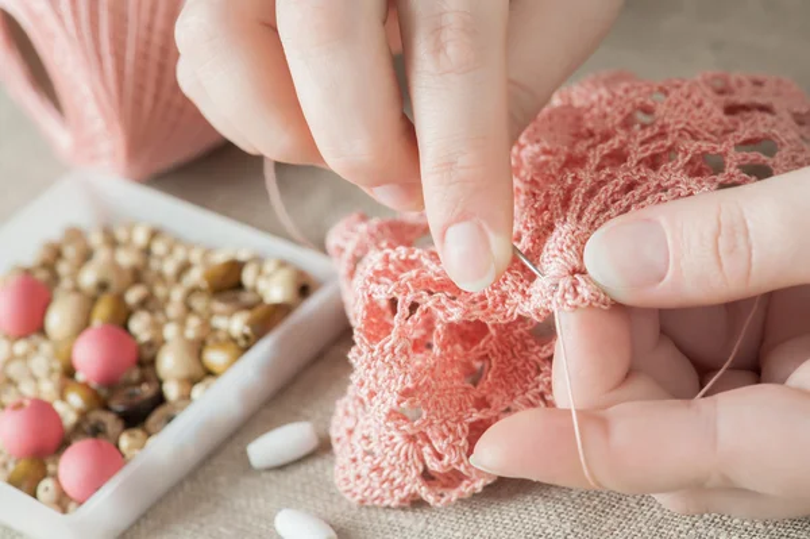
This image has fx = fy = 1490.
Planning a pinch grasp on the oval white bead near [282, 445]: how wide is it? Roughly 0.7 centimeters.
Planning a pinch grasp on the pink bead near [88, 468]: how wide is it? Roughly 1.2 centimeters.
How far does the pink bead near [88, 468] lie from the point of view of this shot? Roughly 26.3 centimeters.
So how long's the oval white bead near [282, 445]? Roughly 1.3 centimeters.
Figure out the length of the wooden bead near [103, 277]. Roughly 1.1 centimeters.
